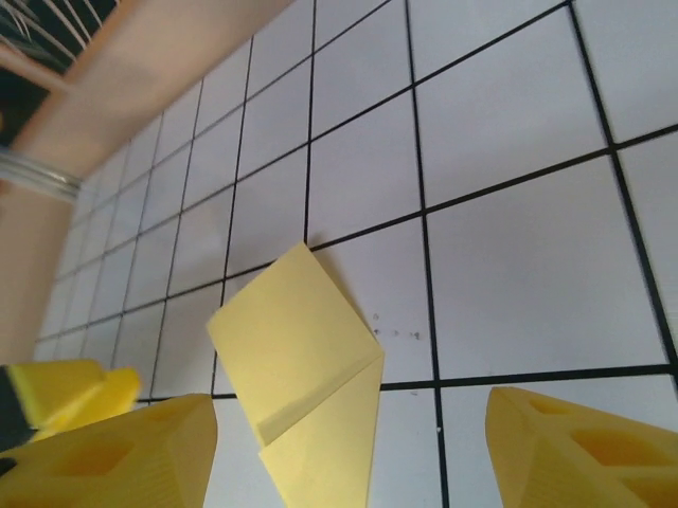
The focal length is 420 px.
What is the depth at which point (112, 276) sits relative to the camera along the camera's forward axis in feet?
1.781

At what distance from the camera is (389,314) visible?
0.813 feet

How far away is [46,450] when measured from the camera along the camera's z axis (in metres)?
0.068

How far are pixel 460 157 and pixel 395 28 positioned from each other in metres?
0.142

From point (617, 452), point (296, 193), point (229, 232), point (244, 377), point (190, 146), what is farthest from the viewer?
point (190, 146)

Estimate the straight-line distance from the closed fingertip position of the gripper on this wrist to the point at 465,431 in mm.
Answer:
131

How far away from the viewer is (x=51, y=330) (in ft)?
2.118

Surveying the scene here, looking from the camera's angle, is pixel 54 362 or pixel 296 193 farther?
pixel 296 193

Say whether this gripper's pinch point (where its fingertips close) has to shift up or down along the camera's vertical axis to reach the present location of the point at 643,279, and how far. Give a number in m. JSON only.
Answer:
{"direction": "up", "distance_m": 0.025}

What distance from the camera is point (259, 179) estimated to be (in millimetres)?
384

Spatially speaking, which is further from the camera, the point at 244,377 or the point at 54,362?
the point at 244,377

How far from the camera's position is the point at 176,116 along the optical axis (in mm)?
564

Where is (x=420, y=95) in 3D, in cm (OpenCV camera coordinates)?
(5.5, -11.1, 28.4)

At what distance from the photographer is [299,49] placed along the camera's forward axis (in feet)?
1.333

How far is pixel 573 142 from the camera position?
207 mm

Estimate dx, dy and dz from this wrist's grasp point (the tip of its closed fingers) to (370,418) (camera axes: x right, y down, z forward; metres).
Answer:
(0.016, 0.056, 0.142)

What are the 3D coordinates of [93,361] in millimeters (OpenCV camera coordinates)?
(-132, 56, 224)

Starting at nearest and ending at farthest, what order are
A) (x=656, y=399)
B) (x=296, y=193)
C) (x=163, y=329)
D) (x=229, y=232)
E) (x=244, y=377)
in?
(x=656, y=399), (x=244, y=377), (x=296, y=193), (x=229, y=232), (x=163, y=329)

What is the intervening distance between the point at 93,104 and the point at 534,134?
0.647m

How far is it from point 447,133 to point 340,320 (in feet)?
0.441

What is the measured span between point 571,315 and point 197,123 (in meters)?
0.469

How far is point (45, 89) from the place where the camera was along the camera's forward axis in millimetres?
606

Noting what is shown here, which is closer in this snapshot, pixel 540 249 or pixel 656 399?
pixel 656 399

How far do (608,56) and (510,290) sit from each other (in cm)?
12.8

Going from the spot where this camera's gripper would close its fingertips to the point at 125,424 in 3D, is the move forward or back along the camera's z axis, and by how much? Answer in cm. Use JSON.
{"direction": "back", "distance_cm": 1.7}

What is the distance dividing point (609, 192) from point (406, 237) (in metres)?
0.108

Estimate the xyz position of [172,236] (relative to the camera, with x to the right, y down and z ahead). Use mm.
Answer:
(-185, -24, 465)
